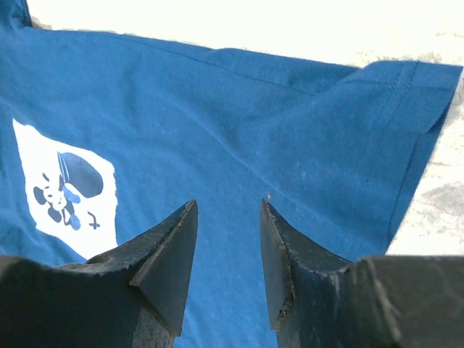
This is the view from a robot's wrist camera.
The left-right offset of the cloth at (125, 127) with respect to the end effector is 105 mm left.
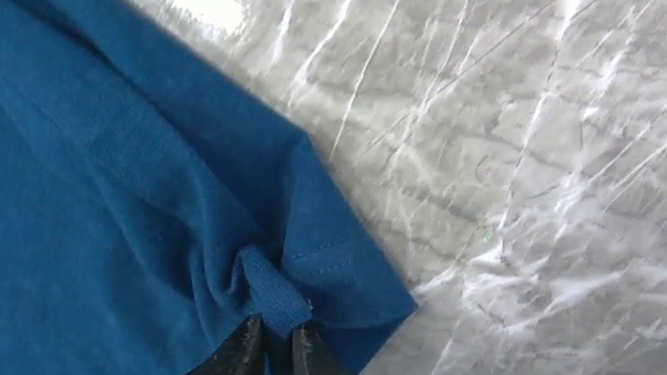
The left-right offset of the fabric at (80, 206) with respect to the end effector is 64 mm left.
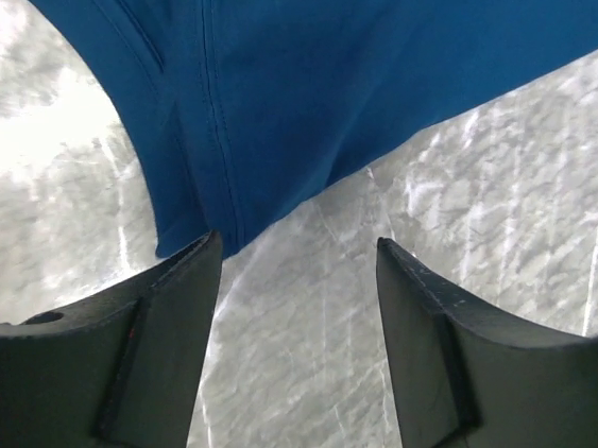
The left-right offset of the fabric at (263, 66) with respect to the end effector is 17 mm left.
